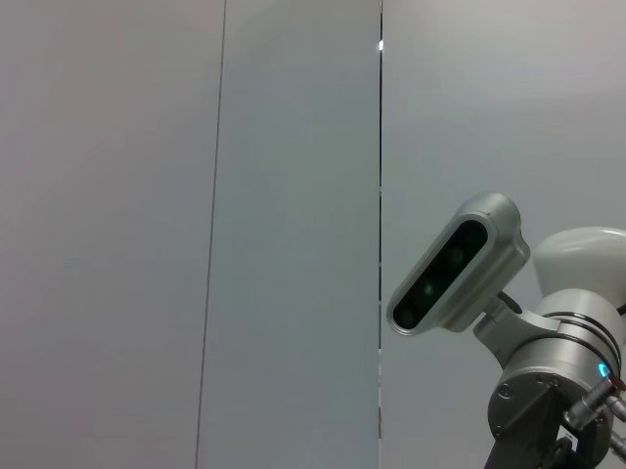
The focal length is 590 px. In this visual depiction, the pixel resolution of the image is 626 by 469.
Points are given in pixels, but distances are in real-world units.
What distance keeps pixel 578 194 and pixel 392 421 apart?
40.3cm

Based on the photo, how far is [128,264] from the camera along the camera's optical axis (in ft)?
1.803

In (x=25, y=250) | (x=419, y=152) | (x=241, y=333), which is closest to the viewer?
(x=25, y=250)

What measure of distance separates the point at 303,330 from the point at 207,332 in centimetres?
16.4

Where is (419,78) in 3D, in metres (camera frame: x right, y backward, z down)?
(0.170, -0.904, -0.240)

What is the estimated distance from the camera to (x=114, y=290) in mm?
537

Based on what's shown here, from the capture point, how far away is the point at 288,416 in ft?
2.351

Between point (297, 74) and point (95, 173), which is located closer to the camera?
point (95, 173)

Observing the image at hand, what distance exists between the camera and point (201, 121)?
639 millimetres

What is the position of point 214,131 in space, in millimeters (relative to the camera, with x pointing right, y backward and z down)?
(-100, -652, -116)

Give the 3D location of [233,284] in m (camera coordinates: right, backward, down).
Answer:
(-0.081, -0.660, 0.053)

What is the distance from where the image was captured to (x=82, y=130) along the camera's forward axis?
52.3 cm

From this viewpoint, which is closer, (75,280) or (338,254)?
(75,280)

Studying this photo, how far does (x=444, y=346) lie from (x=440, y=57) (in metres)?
0.426

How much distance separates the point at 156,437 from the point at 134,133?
0.940 ft

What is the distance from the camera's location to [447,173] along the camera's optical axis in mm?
867

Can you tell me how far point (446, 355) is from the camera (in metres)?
0.847

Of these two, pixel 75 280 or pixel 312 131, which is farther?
pixel 312 131

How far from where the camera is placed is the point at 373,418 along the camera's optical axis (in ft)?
2.833

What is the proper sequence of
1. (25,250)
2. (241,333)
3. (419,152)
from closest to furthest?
(25,250)
(241,333)
(419,152)

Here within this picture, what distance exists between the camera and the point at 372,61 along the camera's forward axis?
3.040 ft

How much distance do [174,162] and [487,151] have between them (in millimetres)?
457

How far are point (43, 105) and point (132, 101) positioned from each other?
91 mm
